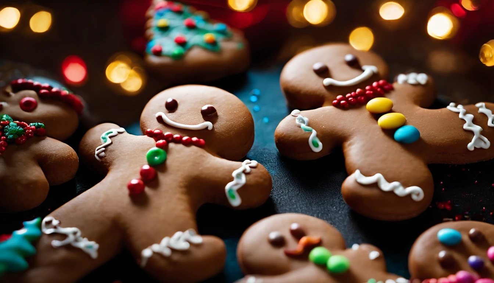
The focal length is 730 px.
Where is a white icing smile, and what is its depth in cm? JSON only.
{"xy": [184, 125], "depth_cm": 24.2}
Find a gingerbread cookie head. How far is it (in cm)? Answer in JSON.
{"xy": [203, 118], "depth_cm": 24.4}
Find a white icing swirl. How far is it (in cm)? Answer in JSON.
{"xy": [390, 186], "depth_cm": 22.6}
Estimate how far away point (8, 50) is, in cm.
28.9
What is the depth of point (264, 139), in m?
0.263
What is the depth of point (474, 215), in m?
0.232
